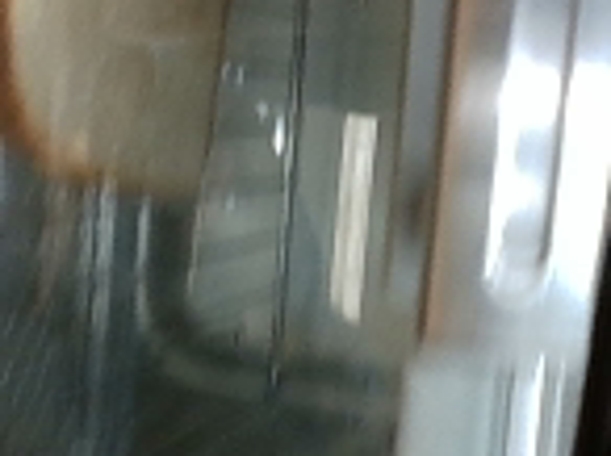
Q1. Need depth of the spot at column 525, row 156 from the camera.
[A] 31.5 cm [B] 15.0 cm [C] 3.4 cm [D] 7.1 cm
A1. [B]

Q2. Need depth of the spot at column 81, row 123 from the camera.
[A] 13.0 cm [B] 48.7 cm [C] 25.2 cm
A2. [C]

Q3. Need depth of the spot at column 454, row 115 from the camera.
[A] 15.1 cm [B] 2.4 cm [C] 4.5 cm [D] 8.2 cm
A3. [A]

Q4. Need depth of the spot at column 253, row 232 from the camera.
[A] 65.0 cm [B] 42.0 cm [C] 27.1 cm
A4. [B]

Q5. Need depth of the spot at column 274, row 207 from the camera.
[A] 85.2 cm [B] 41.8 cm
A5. [B]

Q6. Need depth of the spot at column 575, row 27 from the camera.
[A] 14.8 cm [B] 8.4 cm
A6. [A]

